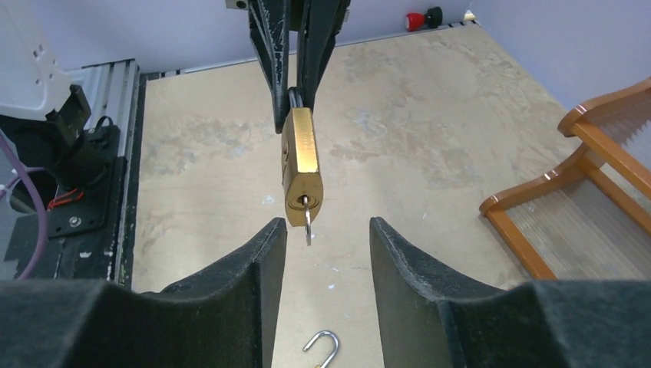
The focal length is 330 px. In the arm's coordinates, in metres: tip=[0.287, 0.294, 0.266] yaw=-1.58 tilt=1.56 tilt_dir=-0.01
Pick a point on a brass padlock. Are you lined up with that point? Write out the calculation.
Brass padlock: at (302, 172)
Where the gripper would land if lowered straight down: (336, 351)
Gap right in the picture ≈ -0.010 m
Gap up in the picture ≈ 0.011 m
Picture right, in the arm's axes = (cos(yaw), sin(yaw)) = (cos(-1.58), sin(-1.58)) = (-0.009, -1.000)
Picture up, in the arm's axes = (-sin(yaw), cos(yaw)) = (1.000, -0.009)
Move = gap right * picture right + gap up * picture up = -0.010 * (-0.009, -1.000) + 0.011 * (1.000, -0.009) = (0.011, 0.010) m
Target = tip + move = (0.287, 0.294) + (0.011, 0.010) = (0.298, 0.304) m
Length of the move = sqrt(0.011^2 + 0.010^2) = 0.015 m
Lined up (within 0.02 m)? 0.015 < 0.02, so yes
